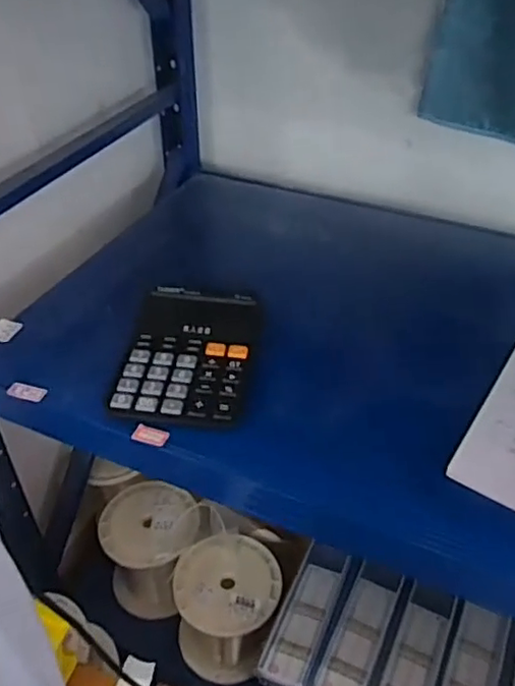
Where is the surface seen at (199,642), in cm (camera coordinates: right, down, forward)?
(-8.2, 42.7, 87.7)

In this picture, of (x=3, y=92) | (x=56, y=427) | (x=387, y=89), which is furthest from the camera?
(x=387, y=89)

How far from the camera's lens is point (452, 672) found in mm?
688

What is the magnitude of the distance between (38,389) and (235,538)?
39.8 centimetres

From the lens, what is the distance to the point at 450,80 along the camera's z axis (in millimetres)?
774

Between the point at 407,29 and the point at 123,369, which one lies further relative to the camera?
the point at 407,29

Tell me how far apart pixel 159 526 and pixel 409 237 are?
0.508 meters

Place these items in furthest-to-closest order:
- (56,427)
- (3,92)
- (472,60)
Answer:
1. (472,60)
2. (3,92)
3. (56,427)

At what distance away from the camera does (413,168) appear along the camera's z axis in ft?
2.910

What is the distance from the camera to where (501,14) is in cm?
69.7

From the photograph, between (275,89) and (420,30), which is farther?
(275,89)

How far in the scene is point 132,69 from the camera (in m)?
0.870

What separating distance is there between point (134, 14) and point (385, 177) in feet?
1.357

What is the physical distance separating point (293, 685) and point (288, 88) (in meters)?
0.777

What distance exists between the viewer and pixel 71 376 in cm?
57.2

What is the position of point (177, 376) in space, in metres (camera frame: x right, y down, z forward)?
(-0.072, 0.030, 0.557)

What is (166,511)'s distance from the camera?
2.878ft

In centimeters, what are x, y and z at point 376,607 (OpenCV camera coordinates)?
(14.4, 32.0, 74.3)

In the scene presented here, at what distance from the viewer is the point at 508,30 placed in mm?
700

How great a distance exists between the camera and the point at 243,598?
78.4 cm

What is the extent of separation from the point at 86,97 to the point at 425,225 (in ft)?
1.526

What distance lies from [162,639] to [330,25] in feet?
3.008

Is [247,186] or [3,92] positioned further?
[247,186]
